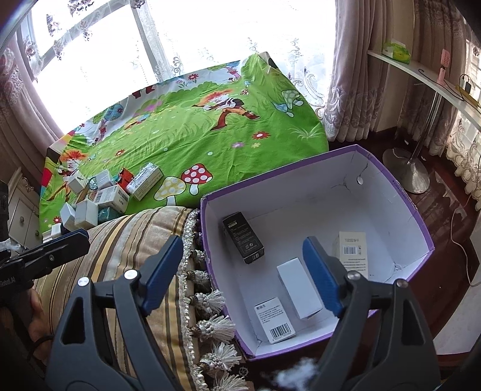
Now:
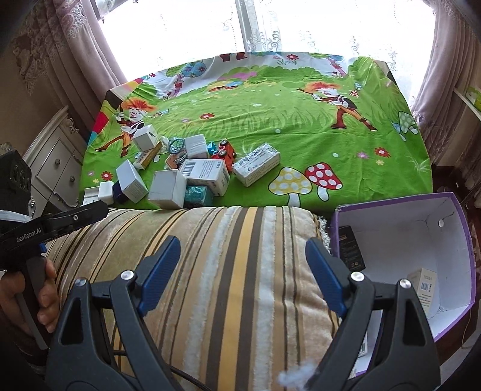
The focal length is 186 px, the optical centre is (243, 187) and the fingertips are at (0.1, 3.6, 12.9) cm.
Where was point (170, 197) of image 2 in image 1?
[84, 219]
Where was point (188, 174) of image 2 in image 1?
[98, 201]
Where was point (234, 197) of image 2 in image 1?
[131, 210]
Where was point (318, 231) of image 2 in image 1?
[181, 220]
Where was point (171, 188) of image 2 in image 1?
[84, 213]
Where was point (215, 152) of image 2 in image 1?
[118, 180]
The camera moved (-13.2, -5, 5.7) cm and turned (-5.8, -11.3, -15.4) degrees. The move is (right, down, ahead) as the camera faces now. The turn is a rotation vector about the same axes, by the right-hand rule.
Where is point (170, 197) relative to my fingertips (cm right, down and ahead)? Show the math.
In image 1: (84, 219)
Lens distortion: too large to triangulate
Depth ≈ 21.6 cm
Right of the camera ≈ -9.0 cm
Down from the camera ≈ 1.3 cm
Offset = (right, down, depth) − fingertips = (-9.0, 1.3, 21.6) − (0.1, 3.6, 12.9) = (-9.1, -2.3, 8.7) cm
Between the fingers? no
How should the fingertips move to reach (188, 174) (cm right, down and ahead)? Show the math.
In image 1: (98, 201)
Lens distortion: too large to triangulate
Depth ≈ 26.3 cm
Right of the camera ≈ -8.1 cm
Down from the camera ≈ -1.8 cm
Offset = (right, down, depth) − fingertips = (-8.1, -1.8, 26.3) − (0.1, 3.6, 12.9) = (-8.2, -5.4, 13.4) cm
Between the fingers? no
